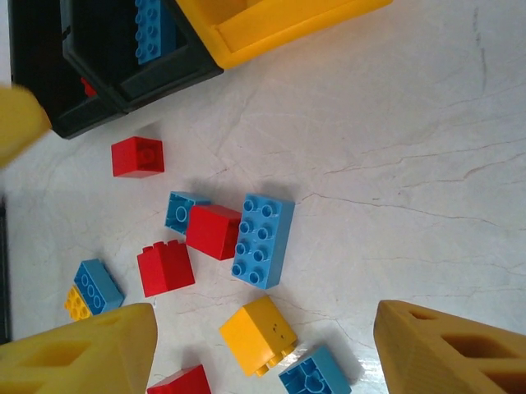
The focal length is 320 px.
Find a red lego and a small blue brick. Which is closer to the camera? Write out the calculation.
Red lego: at (137, 158), depth ~ 29.2 cm
Small blue brick: at (101, 295), depth ~ 33.6 cm
Comparison: 29.2 < 33.6
Closer to the camera: red lego
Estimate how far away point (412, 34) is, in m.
0.19
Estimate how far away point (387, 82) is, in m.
0.20
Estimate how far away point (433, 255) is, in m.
0.18
